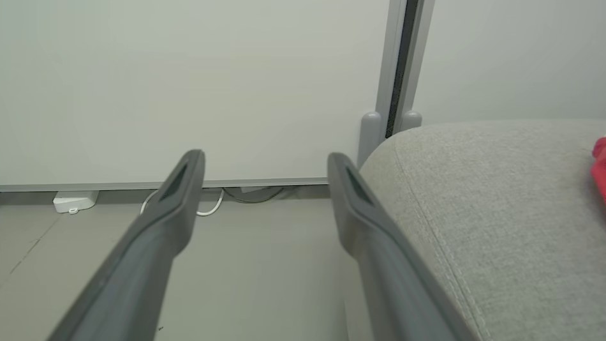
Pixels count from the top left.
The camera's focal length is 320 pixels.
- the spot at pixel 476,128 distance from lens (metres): 0.37
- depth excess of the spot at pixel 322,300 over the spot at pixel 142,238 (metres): 0.51
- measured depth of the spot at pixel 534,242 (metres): 0.22
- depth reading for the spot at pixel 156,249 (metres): 0.07
